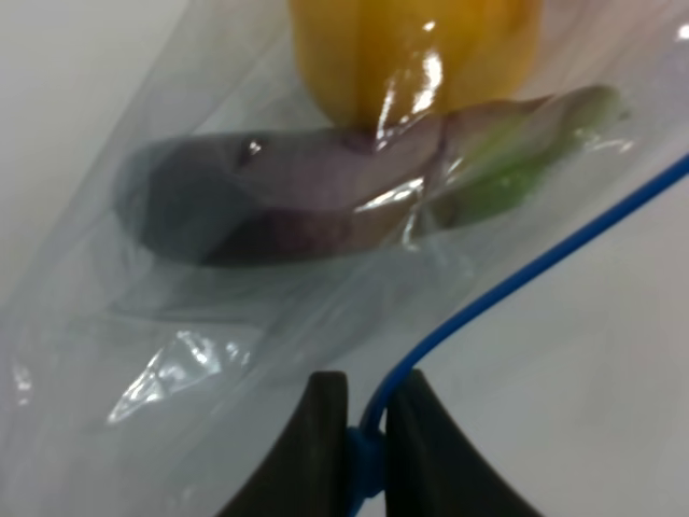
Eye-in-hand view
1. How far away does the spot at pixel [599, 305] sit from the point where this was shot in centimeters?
About 17.1 cm
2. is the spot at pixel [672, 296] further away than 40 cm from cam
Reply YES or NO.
NO
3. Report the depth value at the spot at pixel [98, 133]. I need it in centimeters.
About 23.5 cm
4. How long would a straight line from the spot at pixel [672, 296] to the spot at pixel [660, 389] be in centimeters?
About 2.3 cm
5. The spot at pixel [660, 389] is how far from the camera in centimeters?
About 16.4 cm
